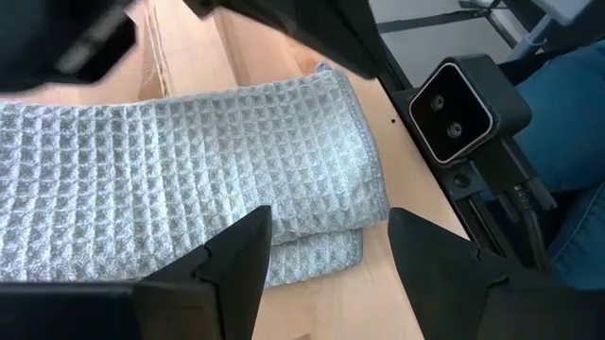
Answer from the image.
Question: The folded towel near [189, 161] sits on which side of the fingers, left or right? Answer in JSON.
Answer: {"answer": "left"}

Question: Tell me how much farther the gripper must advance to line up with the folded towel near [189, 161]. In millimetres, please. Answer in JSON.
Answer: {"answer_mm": 53}

